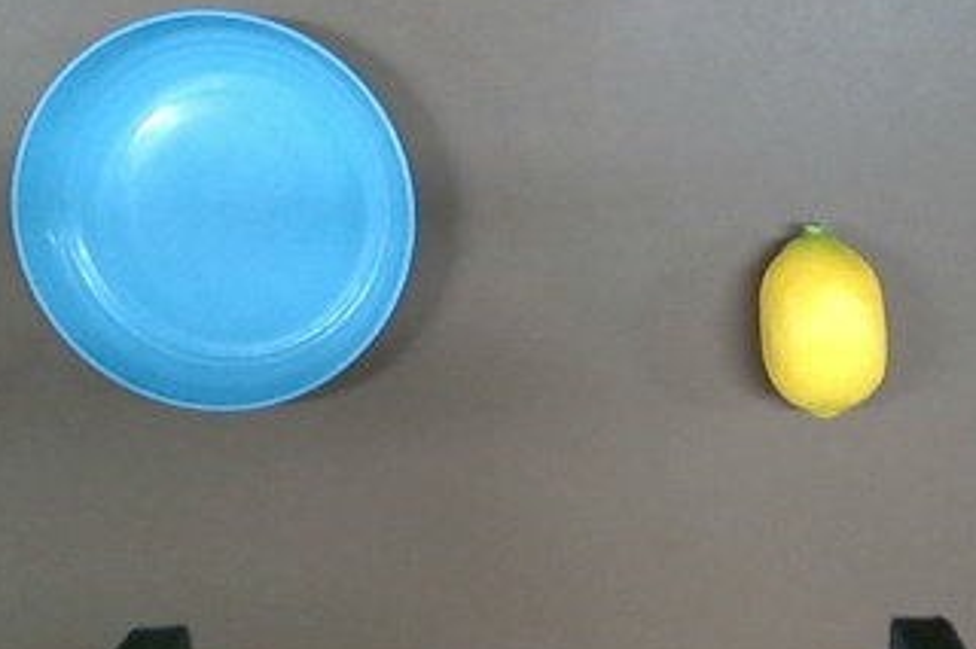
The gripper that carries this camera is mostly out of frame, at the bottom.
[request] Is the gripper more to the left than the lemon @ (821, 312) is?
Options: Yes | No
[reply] Yes
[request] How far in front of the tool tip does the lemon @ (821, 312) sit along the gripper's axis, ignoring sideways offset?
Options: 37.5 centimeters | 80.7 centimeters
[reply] 37.5 centimeters
